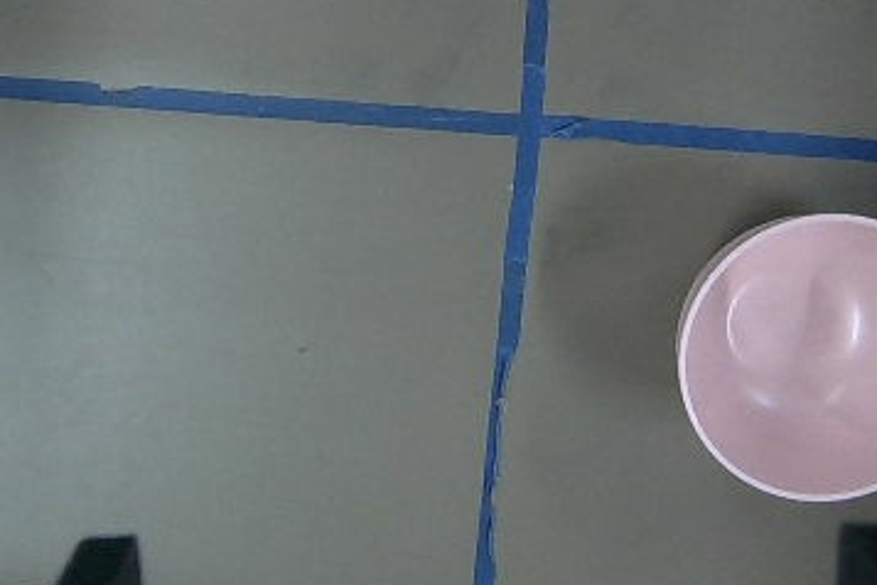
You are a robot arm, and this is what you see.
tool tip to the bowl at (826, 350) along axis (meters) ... 0.348
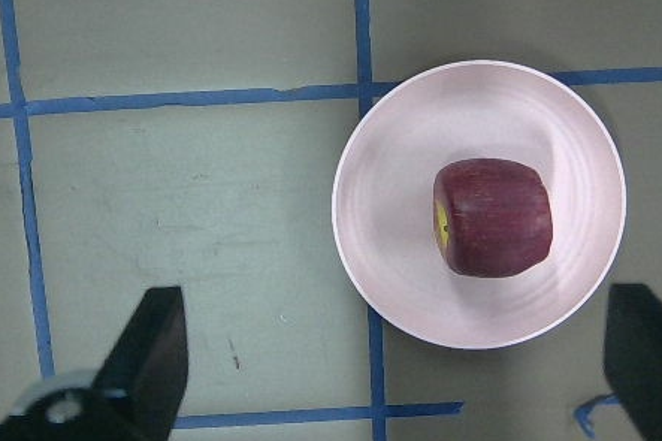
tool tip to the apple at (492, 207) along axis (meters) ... 0.249
